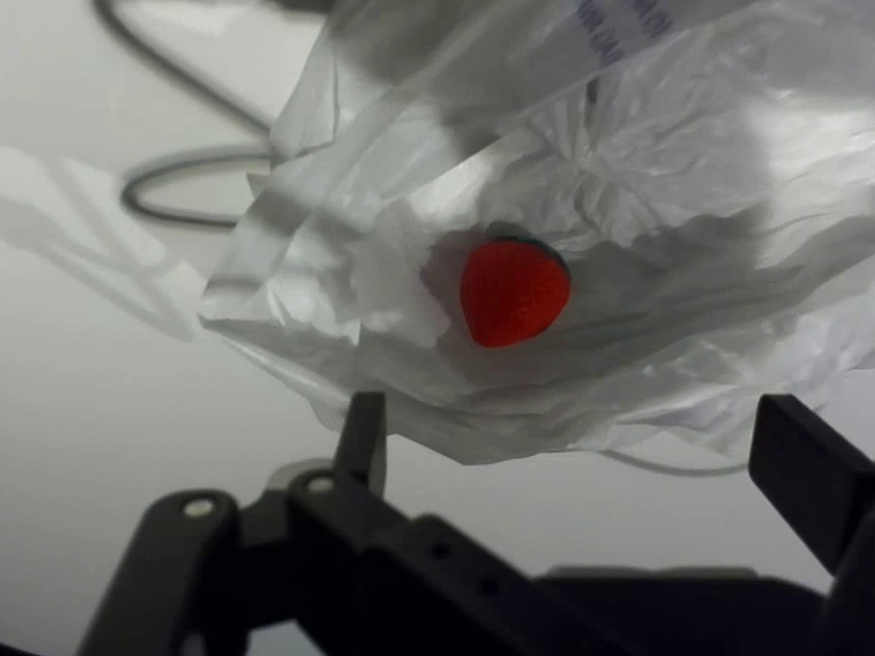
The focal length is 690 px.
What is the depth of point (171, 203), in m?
0.29
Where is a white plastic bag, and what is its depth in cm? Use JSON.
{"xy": [683, 159], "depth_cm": 26.5}
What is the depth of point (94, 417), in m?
0.37
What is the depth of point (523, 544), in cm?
45.3
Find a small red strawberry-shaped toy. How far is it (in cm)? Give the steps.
Pixel: (514, 293)
Edges: (456, 291), (570, 291)
Apparent size = 570 − 456 = 114 px
Physical size ≈ 4.5 cm
Distance from the camera = focal length × physical size ÷ apparent size = 690 × 4.5 ÷ 114 = 27.2 cm
